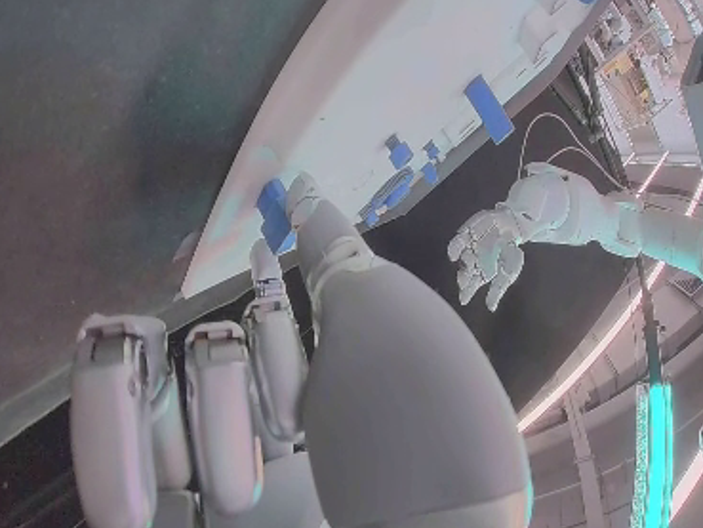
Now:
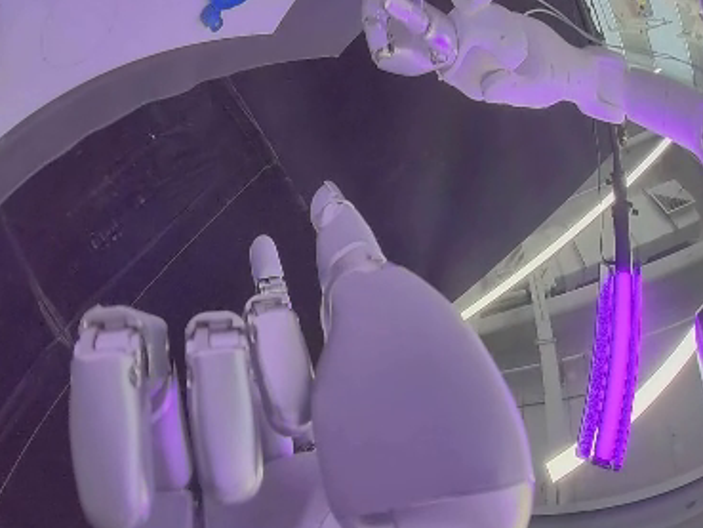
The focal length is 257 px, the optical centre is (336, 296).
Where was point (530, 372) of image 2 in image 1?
[570, 493]
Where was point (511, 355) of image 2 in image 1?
[551, 476]
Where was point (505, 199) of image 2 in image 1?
[545, 330]
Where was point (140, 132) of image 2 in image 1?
hidden
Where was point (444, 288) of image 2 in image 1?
hidden
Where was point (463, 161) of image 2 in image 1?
[508, 300]
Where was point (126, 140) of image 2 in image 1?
hidden
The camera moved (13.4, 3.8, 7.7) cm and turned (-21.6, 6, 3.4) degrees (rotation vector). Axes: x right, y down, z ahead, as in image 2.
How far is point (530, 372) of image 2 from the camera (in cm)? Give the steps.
In image 1: (570, 493)
Lens distortion: too large to triangulate
Estimated depth ≈ 231.4 cm
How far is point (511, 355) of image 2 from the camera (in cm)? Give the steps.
In image 1: (551, 476)
Lens distortion: too large to triangulate
Estimated depth ≈ 254.2 cm
